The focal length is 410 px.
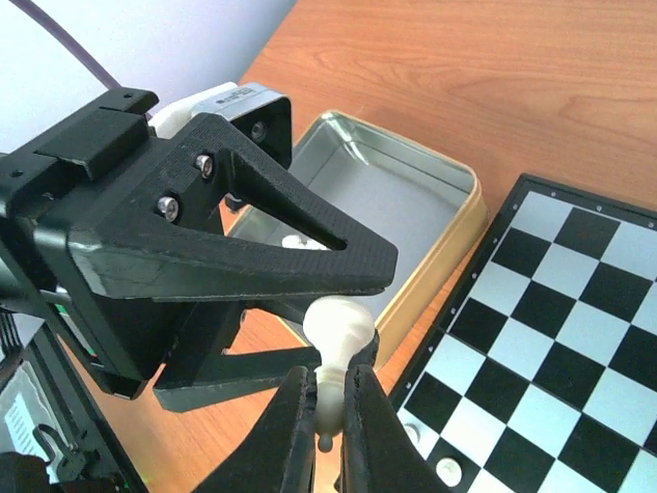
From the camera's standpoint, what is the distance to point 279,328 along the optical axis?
38.8cm

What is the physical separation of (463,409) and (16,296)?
0.864 ft

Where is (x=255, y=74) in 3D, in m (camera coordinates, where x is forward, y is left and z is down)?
(0.568, 0.102, -0.243)

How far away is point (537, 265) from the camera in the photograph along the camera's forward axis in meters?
0.292

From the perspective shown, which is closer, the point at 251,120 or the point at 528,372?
the point at 251,120

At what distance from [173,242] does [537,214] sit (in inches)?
11.25

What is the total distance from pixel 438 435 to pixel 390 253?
215 mm

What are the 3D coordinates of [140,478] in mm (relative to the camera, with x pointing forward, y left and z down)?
(401, 187, 232)

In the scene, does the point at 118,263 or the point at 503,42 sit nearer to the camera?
the point at 118,263

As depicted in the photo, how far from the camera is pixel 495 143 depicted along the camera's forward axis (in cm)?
36.0

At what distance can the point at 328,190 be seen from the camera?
0.425m

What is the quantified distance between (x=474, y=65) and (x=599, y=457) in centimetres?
34.6

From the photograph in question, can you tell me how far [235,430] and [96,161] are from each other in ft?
1.072

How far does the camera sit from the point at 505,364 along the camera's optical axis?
278 millimetres

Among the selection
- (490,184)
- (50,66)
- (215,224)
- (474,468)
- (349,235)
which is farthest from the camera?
(50,66)

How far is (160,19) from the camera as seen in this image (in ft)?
1.722

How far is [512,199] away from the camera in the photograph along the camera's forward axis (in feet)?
1.046

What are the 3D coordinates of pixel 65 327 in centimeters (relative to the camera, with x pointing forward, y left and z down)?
(12.3, 8.0, 2.5)

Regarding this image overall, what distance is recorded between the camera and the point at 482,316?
0.973ft

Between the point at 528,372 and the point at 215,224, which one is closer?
the point at 215,224

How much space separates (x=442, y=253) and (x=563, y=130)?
15.7 cm

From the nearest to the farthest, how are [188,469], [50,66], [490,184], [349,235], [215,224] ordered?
[349,235] < [215,224] < [490,184] < [188,469] < [50,66]

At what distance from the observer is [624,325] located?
25.5cm
